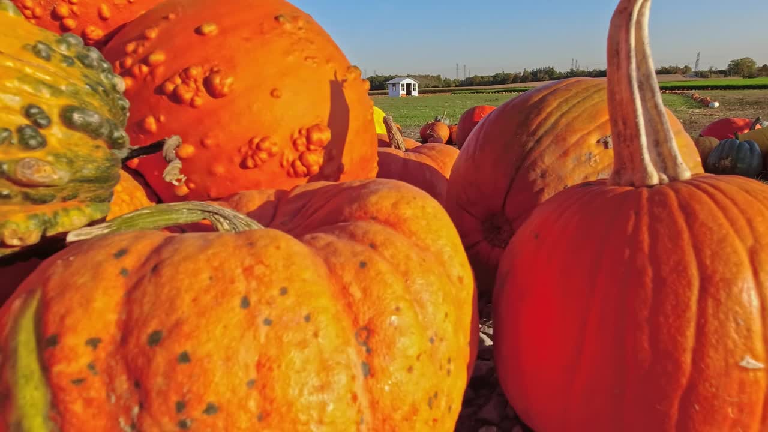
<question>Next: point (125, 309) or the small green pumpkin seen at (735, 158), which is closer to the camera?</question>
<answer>Point (125, 309) is nearer.</answer>
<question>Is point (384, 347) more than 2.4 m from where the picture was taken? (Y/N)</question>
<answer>N</answer>
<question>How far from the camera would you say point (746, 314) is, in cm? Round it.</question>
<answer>Close to 108 cm.</answer>
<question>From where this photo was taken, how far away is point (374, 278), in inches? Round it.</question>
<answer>About 42 in from the camera.</answer>
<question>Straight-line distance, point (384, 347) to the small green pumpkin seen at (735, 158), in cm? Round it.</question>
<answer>About 236 cm, straight-line.</answer>
